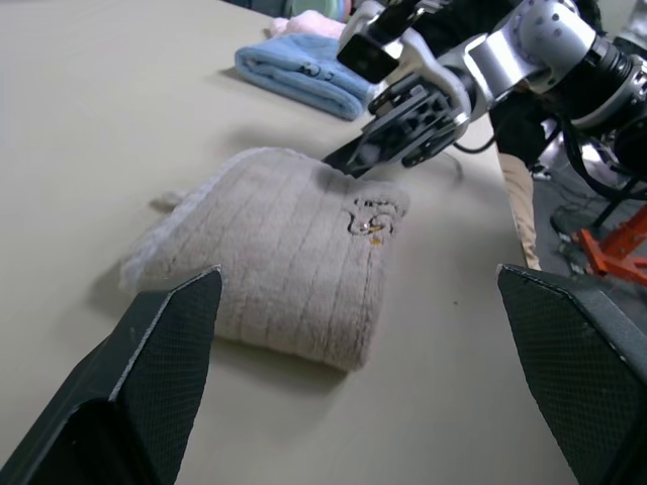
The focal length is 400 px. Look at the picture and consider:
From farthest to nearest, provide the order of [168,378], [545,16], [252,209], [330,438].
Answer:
[545,16], [252,209], [330,438], [168,378]

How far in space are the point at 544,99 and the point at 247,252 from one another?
304 mm

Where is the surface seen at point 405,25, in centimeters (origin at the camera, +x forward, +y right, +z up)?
(28.0, 5.8, 15.6)

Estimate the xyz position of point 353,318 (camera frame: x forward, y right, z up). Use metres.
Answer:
(0.174, 0.013, -0.032)

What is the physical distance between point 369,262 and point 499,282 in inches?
3.97

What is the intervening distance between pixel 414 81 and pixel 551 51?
0.119 meters

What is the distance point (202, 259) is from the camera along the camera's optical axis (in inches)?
7.07

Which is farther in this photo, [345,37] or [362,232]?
[345,37]

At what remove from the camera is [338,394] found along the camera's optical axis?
168mm

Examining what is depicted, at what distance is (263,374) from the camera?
165mm

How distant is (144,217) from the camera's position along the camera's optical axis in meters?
0.223

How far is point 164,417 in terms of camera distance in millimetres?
68

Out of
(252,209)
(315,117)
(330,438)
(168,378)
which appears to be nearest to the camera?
(168,378)

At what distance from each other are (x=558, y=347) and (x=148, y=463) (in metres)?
0.076

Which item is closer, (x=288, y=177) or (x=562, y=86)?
(x=288, y=177)

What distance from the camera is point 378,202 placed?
24.8 cm

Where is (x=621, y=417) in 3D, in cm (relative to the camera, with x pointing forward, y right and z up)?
(6.0, 4.5, -2.7)

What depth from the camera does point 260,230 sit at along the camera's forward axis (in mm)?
199

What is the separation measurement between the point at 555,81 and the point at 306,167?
0.733ft

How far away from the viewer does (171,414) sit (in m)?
0.070

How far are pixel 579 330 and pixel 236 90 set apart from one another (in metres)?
0.413

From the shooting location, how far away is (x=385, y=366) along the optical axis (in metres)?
0.185
